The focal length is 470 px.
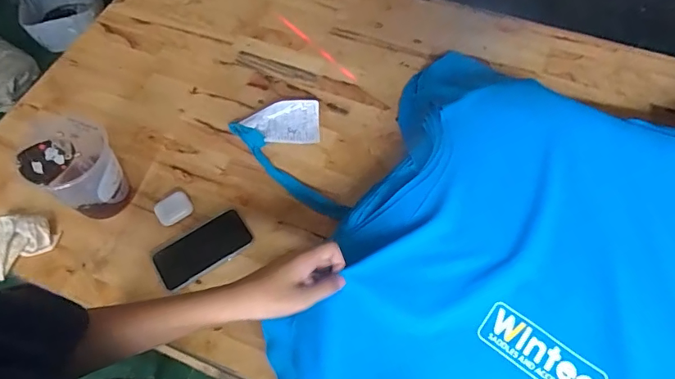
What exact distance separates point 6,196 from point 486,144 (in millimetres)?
755

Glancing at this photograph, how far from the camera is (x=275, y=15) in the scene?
94.6cm

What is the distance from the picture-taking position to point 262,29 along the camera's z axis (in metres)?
0.923

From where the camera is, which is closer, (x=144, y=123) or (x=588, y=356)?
(x=588, y=356)

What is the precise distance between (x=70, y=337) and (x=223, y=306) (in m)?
0.130

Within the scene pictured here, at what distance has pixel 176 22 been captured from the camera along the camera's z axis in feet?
3.191

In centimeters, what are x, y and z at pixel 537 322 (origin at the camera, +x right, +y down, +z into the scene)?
(22.0, 14.6, 51.7)

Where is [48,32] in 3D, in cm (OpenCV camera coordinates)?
(-117.5, -64.0, 187.9)

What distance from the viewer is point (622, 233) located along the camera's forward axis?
22.35 inches

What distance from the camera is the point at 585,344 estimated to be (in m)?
0.504

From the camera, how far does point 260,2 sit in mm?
962

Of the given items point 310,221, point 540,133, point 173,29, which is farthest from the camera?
point 173,29

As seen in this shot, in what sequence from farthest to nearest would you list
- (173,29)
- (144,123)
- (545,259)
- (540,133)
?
1. (173,29)
2. (144,123)
3. (540,133)
4. (545,259)

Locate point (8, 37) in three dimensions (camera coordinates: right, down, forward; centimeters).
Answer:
(-153.8, -71.3, 215.8)

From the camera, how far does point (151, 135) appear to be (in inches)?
31.50

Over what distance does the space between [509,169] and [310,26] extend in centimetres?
52.0

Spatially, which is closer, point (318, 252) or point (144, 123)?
point (318, 252)

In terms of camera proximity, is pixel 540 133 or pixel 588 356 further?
pixel 540 133

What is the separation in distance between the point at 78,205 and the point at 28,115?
11.77 inches

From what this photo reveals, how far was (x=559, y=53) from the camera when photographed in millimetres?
882

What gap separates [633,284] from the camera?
1.756 ft

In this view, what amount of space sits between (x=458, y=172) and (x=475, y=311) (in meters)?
0.179

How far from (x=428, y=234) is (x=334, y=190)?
229 millimetres
